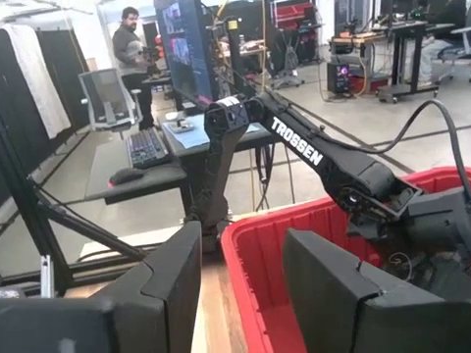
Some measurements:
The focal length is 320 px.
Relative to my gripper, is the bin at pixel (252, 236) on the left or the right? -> right
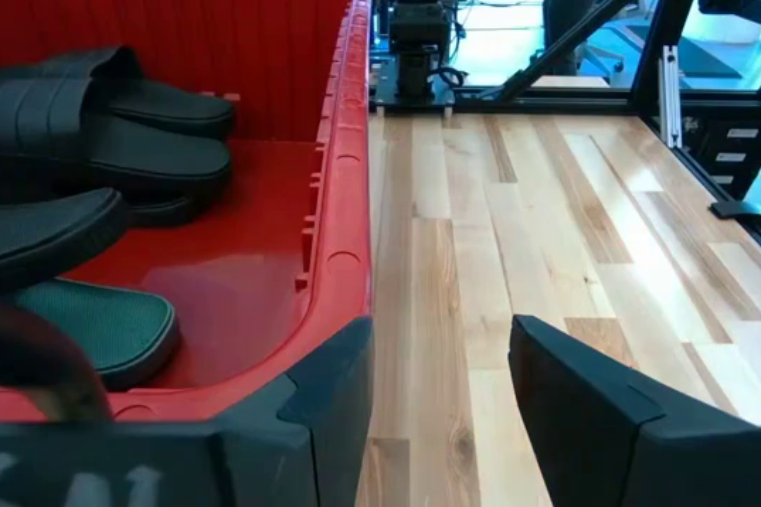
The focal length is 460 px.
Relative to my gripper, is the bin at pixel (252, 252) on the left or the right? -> left
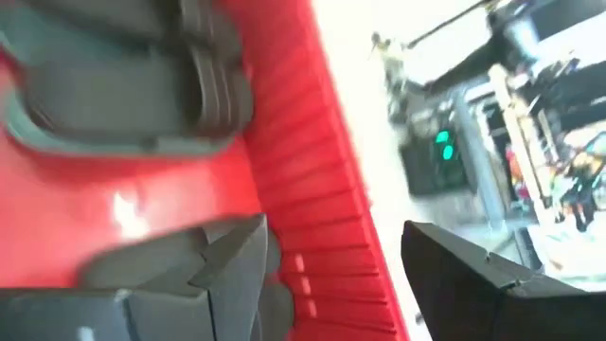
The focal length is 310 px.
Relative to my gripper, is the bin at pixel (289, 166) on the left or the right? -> left
